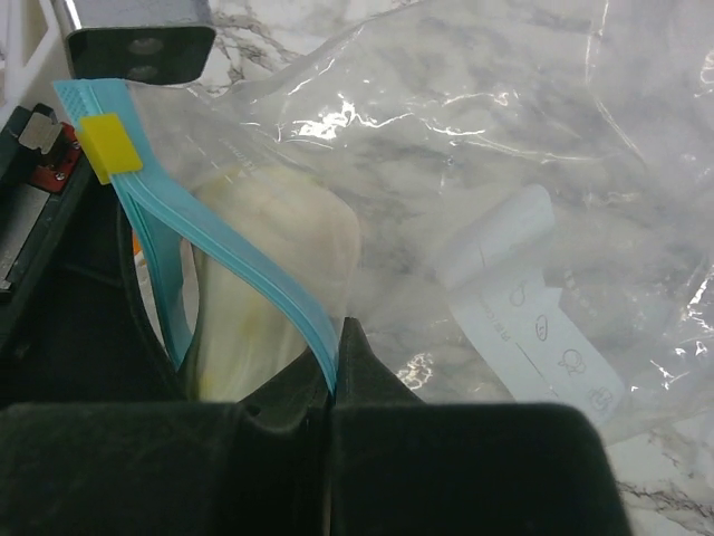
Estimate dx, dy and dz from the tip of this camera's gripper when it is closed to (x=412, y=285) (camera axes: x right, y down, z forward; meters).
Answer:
(0.047, -0.008, 0.193)

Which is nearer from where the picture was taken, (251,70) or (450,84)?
(450,84)

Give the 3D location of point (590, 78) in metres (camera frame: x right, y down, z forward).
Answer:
(0.191, -0.158, 0.358)

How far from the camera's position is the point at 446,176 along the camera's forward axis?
356mm

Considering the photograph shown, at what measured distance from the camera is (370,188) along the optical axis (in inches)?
14.25

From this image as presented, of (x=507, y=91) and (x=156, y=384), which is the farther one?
(x=507, y=91)

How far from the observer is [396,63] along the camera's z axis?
38.3 centimetres

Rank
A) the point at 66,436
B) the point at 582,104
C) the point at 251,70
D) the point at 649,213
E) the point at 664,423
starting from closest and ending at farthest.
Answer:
the point at 66,436, the point at 664,423, the point at 649,213, the point at 582,104, the point at 251,70

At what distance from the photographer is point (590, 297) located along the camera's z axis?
0.323 metres

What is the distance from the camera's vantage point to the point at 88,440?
3.2 centimetres

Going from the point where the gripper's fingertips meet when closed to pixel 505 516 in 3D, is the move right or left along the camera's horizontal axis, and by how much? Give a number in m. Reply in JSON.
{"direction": "right", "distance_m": 0.016}

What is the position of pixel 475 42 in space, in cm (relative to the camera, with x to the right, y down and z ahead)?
(10.1, -19.7, 37.8)

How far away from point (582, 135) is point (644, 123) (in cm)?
4.8

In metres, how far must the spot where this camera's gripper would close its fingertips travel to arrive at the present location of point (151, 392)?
0.062

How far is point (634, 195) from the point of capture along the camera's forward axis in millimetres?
334

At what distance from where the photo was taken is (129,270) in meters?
0.123

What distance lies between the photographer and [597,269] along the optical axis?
1.072ft

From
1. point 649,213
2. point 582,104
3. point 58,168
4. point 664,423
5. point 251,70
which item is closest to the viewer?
point 58,168

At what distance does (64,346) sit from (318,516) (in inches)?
3.57

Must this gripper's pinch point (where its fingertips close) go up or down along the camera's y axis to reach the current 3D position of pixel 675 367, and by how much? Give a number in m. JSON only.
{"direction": "down", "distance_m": 0.049}

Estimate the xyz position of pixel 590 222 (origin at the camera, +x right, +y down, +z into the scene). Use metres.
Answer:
(0.177, -0.037, 0.334)

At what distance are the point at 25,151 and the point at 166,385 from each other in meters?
0.074

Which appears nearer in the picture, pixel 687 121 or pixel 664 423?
pixel 664 423

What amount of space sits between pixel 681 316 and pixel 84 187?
14.50 inches

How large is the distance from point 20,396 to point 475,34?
40.5 centimetres

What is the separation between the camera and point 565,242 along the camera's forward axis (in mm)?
333

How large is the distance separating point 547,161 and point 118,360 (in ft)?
1.091
